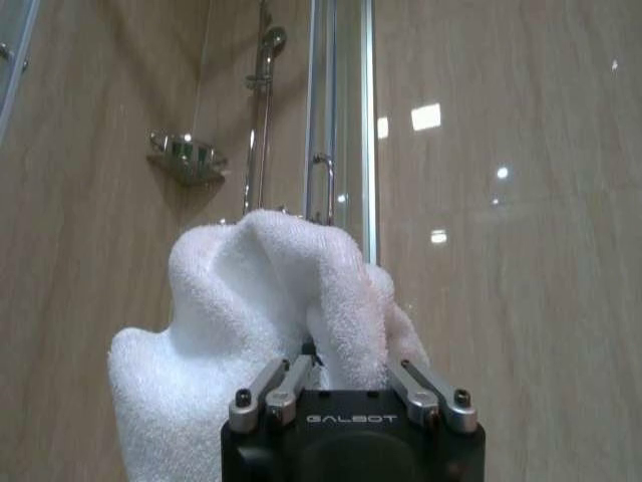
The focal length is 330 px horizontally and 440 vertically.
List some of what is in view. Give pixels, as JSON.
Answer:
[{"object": "towel", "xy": [256, 310]}]

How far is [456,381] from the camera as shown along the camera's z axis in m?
0.75

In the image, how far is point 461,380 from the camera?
2.438ft
